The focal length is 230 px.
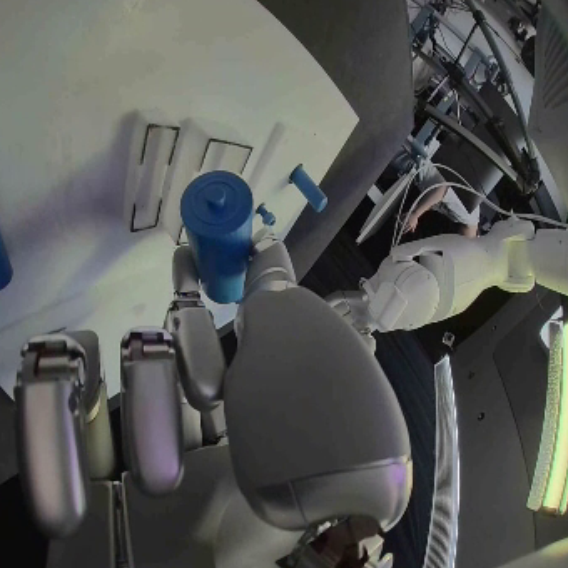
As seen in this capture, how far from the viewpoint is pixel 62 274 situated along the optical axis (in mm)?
92

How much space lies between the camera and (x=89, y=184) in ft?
0.266

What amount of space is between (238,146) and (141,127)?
59mm

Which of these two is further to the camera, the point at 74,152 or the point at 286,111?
the point at 286,111

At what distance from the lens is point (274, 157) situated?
194mm

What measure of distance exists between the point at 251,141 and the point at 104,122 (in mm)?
108

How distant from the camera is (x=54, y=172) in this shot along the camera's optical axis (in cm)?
6.1

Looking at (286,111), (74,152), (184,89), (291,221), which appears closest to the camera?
(74,152)

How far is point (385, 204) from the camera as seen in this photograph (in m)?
1.456

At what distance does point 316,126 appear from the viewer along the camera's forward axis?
0.213 m

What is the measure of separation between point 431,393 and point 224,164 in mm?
2984

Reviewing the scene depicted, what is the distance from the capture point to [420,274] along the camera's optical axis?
1.101 ft

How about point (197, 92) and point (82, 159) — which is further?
point (197, 92)

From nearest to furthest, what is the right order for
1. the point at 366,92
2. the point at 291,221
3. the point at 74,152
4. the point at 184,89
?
the point at 74,152, the point at 184,89, the point at 366,92, the point at 291,221

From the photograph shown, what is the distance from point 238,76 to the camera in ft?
0.371

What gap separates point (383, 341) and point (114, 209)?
2.121 metres

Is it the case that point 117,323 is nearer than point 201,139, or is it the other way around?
point 201,139

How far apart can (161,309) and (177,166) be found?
0.153m

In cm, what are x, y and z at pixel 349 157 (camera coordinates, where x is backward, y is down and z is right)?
(-35.5, -16.8, 11.5)

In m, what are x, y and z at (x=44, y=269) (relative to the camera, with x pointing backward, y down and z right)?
(-0.079, -0.011, -0.134)

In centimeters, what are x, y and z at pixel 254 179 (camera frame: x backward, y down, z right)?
(-19.3, -7.5, -2.4)

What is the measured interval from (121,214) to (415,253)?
1.343ft

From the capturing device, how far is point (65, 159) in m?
0.063
